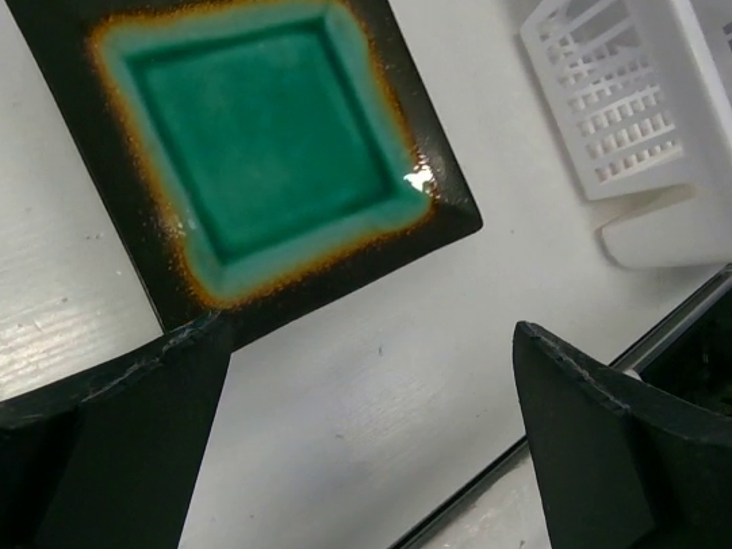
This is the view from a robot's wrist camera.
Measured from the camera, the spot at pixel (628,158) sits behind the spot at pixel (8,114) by 0.116 metres.
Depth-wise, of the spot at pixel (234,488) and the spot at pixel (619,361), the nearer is the spot at pixel (234,488).
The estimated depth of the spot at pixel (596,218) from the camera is 0.444 metres.
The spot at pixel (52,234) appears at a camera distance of 0.271 metres.
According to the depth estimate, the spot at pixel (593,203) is 0.445 metres from the camera.
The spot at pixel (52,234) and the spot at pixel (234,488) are 0.163 metres apart.
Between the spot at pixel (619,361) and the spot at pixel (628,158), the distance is 0.167 metres.
